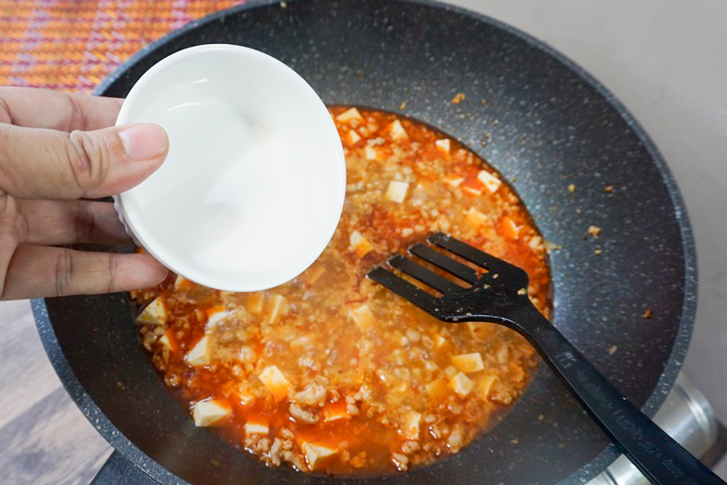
> Which would the camera see as farther away: the slotted spatula head seen at (458, 297) or the spatula handle seen at (613, 409)? Return JSON.
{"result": "slotted spatula head"}
> Estimate how far from the lens the black spatula seen at (558, 353) is. Measure in centimetres. Return JSON.
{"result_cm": 37.0}
> How far are the spatula handle seen at (613, 409) and the black spatula seen at (558, 353) from each other (centimetres)? Return JSON.
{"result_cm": 3.5}
